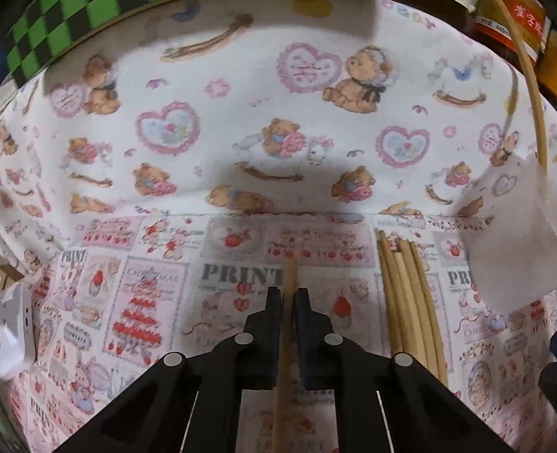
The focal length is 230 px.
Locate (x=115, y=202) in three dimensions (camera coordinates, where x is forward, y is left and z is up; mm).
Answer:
(144, 126, 20)

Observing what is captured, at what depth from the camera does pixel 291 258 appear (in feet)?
0.476

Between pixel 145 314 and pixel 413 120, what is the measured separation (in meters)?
0.196

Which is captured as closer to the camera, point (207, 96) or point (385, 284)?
point (207, 96)

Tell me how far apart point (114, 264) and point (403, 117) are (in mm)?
214

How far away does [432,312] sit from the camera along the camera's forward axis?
0.115 meters

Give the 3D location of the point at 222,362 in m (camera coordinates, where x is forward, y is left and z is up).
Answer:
(0.064, 0.019, -0.045)

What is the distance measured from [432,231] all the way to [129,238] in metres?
0.243

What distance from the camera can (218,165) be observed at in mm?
127

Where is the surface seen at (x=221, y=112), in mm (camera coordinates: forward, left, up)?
(99, 28, 55)

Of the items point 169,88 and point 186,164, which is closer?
point 169,88

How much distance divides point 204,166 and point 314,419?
153 mm

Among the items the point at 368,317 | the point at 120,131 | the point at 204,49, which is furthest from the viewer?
the point at 368,317

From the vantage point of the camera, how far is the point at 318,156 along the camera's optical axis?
0.411ft

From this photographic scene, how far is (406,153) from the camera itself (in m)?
0.120

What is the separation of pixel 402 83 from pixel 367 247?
0.353ft

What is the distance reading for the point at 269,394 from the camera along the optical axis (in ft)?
0.312

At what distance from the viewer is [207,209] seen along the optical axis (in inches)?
6.27

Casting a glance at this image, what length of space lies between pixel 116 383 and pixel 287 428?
10.6 cm

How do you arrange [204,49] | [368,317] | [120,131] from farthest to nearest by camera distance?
[368,317] > [120,131] > [204,49]

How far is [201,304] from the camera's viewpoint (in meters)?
0.126

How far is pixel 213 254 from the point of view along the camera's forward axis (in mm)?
146

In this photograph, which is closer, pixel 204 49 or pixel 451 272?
pixel 204 49
